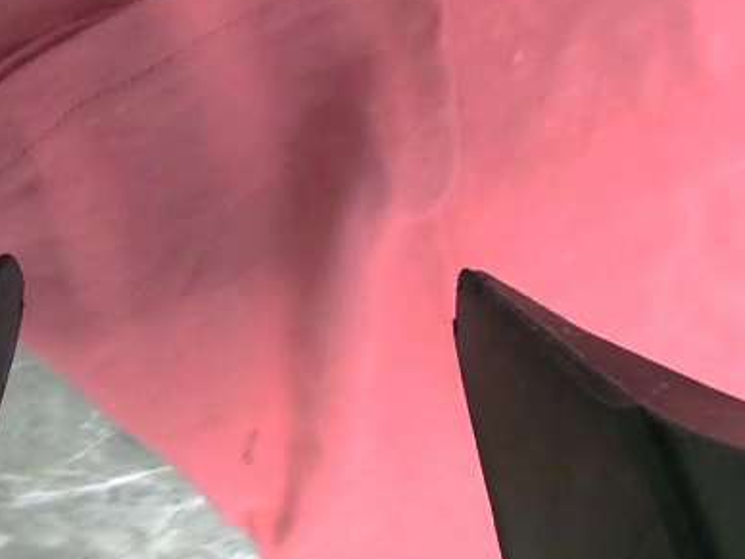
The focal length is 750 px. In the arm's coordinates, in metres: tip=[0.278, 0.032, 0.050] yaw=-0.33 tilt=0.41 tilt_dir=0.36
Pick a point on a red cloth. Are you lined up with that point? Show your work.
Red cloth: at (513, 4)
Spot straight below the gripper: (189, 173)
Gap right in the image ≈ 0.079 m
Gap up in the image ≈ 0.034 m
Image right, in the arm's axes = (cos(yaw), sin(yaw)) = (cos(-0.33), sin(-0.33)) = (0.946, -0.324)
Image up, in the arm's axes = (-sin(yaw), cos(yaw)) = (0.324, 0.946)
Move = gap right × image right + gap up × image up = 0.079 × (0.946, -0.324) + 0.034 × (0.324, 0.946) = (0.086, 0.007) m
New position = tip + move = (0.278, 0.032) + (0.086, 0.007) = (0.364, 0.039) m
Length of the move = √(0.086² + 0.007²) = 0.086 m
Lined up (within 0.02 m)? 0.086 ≥ 0.02, so no
